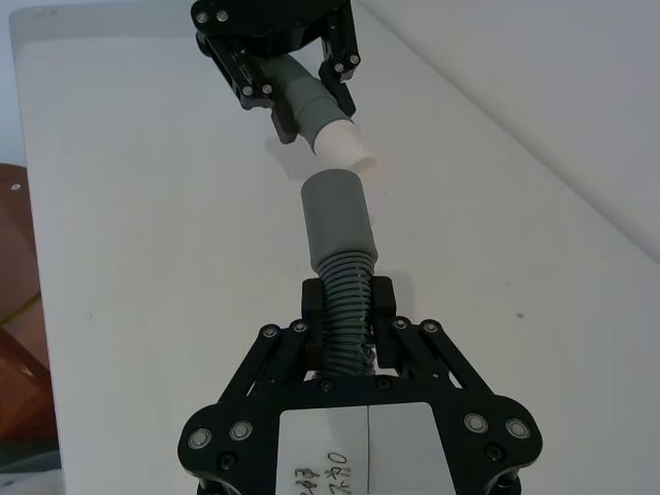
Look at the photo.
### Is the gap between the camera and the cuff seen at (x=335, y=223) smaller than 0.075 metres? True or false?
False

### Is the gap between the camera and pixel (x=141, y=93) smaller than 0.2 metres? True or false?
False

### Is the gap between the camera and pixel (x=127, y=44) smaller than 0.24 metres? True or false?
False

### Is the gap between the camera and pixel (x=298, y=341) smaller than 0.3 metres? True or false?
True

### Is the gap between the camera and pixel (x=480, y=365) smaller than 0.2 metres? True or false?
False

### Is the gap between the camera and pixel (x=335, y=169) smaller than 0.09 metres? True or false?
False

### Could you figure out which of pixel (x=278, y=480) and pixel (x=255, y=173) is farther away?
pixel (x=255, y=173)

